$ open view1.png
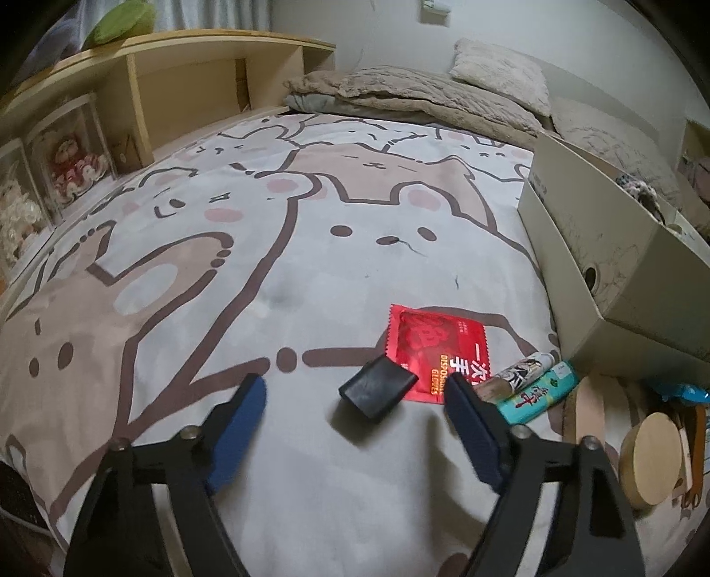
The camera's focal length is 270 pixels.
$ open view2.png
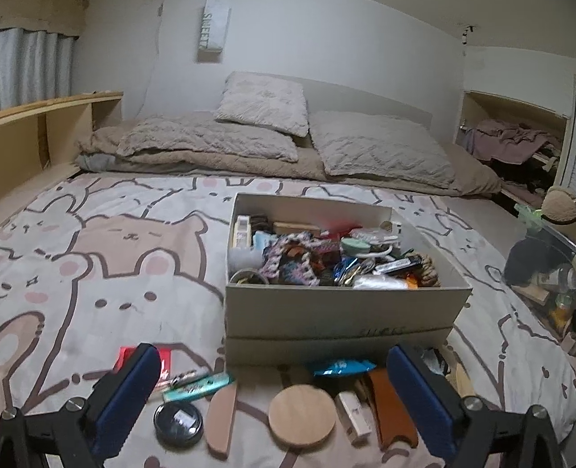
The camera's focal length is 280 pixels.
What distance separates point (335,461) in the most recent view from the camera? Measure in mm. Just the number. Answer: 187
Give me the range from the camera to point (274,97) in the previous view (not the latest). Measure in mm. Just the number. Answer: 773
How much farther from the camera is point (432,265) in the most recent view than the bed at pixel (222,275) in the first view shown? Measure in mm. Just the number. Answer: 192
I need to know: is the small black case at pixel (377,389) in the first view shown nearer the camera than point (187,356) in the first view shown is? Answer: yep
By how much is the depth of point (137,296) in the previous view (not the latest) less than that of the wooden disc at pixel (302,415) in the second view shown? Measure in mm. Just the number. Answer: 54
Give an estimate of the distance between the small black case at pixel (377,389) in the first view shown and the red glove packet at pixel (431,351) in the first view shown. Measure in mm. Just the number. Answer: 50
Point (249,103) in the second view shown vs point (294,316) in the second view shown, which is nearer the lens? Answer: point (294,316) in the second view shown
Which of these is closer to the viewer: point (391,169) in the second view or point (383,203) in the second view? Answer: point (383,203) in the second view
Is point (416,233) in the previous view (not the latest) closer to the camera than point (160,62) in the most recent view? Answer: yep
